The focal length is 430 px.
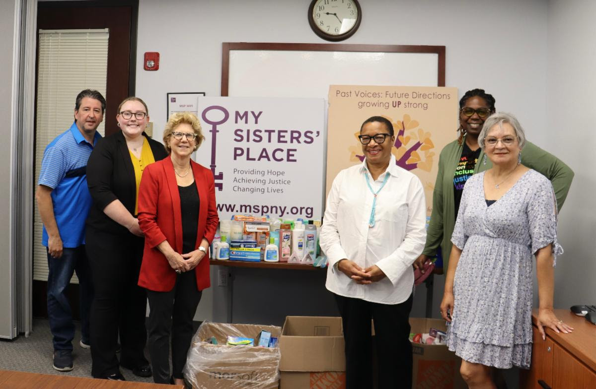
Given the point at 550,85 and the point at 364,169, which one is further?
the point at 550,85

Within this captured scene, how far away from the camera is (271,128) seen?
10.1 feet

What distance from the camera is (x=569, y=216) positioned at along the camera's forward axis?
8.48 ft

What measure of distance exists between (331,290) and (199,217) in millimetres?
739

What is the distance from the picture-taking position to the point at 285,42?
10.3ft

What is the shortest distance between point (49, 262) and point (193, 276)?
43.1 inches

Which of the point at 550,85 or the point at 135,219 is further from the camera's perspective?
the point at 550,85

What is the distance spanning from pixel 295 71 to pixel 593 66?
1.82 metres

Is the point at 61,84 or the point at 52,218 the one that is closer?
the point at 52,218

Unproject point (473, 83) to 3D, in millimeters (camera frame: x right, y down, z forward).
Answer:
(1243, -789, 3061)

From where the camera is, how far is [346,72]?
10.2 feet

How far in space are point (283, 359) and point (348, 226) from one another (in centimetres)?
82

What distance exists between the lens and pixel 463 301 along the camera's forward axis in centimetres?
177

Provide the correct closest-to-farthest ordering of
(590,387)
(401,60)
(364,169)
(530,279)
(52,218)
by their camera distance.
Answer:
(590,387)
(530,279)
(364,169)
(52,218)
(401,60)

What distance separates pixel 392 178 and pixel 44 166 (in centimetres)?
196

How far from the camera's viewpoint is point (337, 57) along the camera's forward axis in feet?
10.2

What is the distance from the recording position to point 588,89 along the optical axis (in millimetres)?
2410

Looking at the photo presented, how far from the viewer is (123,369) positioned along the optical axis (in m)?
2.63

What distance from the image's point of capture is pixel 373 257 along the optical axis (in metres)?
1.94

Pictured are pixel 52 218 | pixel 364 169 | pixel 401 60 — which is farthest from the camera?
pixel 401 60

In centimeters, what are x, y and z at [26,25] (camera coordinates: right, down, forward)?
(-185, -115, 294)

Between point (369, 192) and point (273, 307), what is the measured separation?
1644 mm

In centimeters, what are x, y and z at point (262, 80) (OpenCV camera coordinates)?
(-26, -83, 317)
